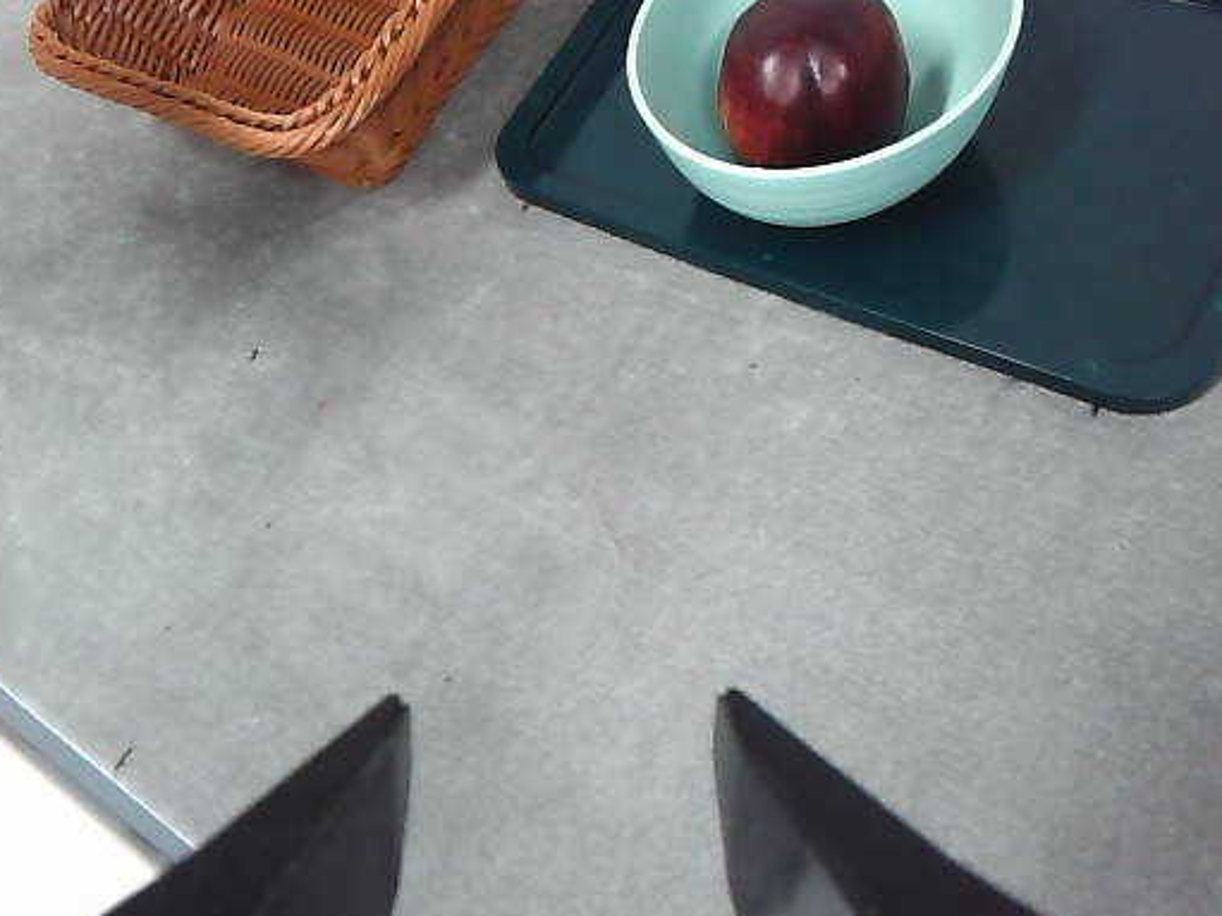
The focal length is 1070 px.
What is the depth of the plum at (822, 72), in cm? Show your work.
Actual size ≈ 5.8 cm
Edges: (717, 91), (906, 57)
Size in the image = sqrt((906 - 717)^2 + (91 - 57)^2) = 192 px
Depth = focal length * actual size / size in the image = 1070 * 5.8 / 192 = 32.3 cm
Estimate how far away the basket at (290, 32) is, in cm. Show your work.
Actual size ≈ 19.0 cm
Edges: (29, 43), (486, 43)
Size in the image = 486 - 29 = 457 px
Depth = focal length * actual size / size in the image = 1070 * 19.0 / 457 = 44.5 cm
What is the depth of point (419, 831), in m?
0.326
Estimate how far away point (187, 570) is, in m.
0.393
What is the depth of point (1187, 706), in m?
0.280
